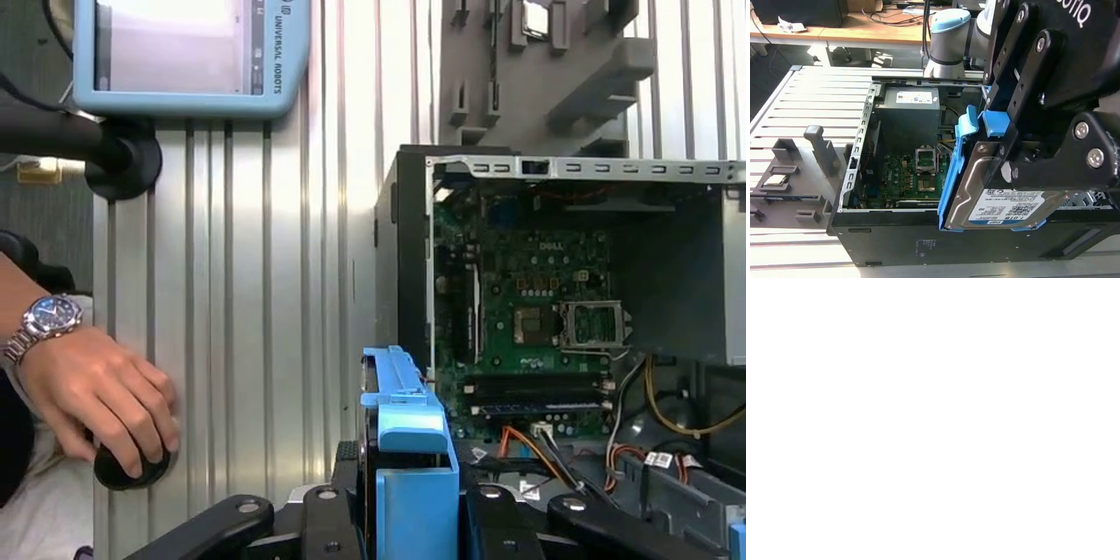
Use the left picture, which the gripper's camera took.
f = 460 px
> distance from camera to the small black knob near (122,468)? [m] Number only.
0.416
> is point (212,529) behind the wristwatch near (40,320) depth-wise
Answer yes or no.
no
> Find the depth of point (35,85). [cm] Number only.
122.8
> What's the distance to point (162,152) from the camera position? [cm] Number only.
48.2
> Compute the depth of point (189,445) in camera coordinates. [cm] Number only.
47.4
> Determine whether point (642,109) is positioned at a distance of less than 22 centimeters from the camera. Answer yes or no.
no
